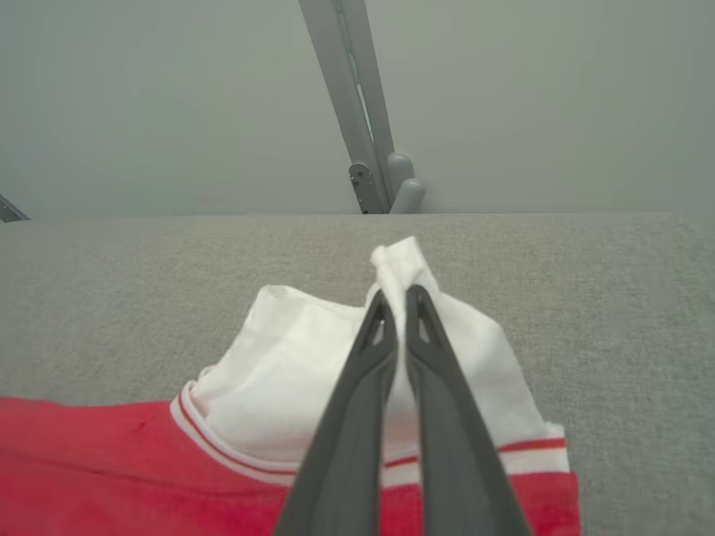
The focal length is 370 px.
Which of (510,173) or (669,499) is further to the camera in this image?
(510,173)

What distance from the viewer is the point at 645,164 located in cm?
45.6

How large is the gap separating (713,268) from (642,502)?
154 mm

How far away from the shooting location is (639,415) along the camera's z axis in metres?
0.157

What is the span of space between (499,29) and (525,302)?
349 millimetres

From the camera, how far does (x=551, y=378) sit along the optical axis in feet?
0.585

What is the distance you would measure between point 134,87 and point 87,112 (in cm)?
13.9

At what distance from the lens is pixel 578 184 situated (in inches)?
19.92

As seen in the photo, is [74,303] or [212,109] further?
[212,109]

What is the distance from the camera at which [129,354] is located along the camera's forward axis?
9.87 inches

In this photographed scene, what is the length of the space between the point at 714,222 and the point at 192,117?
2.180ft

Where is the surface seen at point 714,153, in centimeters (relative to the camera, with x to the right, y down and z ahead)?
(45.3, -14.6, 41.8)

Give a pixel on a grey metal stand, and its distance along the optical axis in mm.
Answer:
(366,150), 565 mm

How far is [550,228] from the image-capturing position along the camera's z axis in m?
0.255

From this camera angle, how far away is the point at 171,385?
0.737ft

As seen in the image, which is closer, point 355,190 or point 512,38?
point 512,38

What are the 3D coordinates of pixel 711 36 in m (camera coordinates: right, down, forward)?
(0.369, -0.243, 0.337)

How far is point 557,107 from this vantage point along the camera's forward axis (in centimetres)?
43.9
